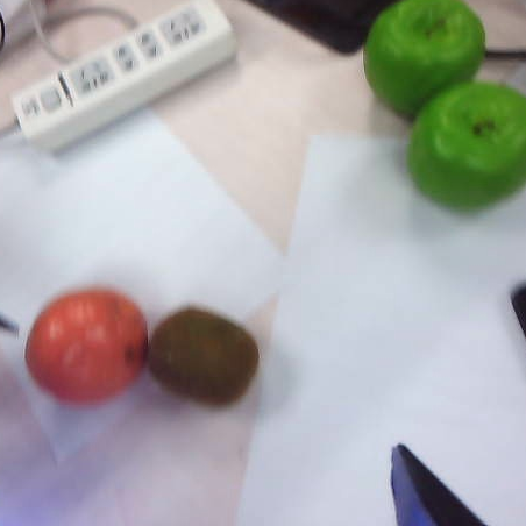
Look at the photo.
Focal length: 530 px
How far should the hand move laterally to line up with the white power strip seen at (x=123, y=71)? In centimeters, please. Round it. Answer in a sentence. The lateral shift required before the jaws line up with the white power strip seen at (x=123, y=71) is 9 centimeters to the left.
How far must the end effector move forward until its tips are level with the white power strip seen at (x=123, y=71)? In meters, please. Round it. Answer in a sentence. In the gripper's forward direction, the gap from the tips to the white power strip seen at (x=123, y=71) measures 0.39 meters.
